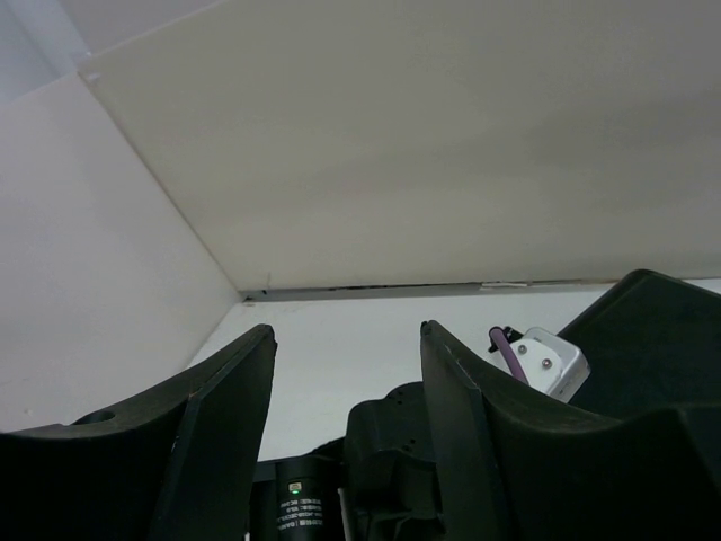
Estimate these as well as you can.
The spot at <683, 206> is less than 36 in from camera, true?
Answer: Yes
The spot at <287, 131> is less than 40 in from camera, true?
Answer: Yes
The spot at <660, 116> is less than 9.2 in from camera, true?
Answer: No
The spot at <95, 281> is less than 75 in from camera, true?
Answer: Yes
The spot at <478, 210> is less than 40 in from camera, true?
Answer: Yes
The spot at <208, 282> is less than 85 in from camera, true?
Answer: Yes
